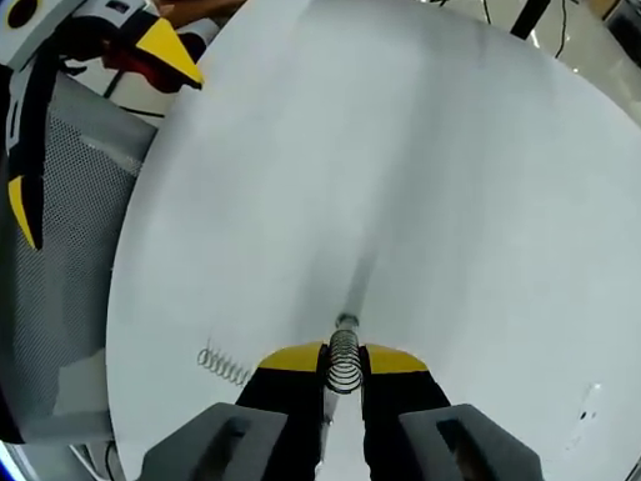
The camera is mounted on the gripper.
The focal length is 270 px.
Input: Estimate the distance between the camera and the point at [539, 103]. In centimeters, please. Round it.
Output: 20
Input: What distance is the point at [301, 86] from the camera at in centimeters? Round it.
Output: 23
Input: distance from camera to the point at [516, 70] in centimeters? Round it.
Output: 21
Input: Determine the distance from the point at [519, 345] to the point at [516, 70]. In centimeters, please. Round it.
Output: 31
Input: From this vantage point, how far off is the point at [481, 395] in centimeters? Round it.
Output: 17
Input: How much distance separates the camera from the point at [519, 345] in centimeters? Round it.
Output: 17
Input: Is the gap between the camera and the point at [505, 371] smaller than 13 centimetres? Yes or no?
Output: No
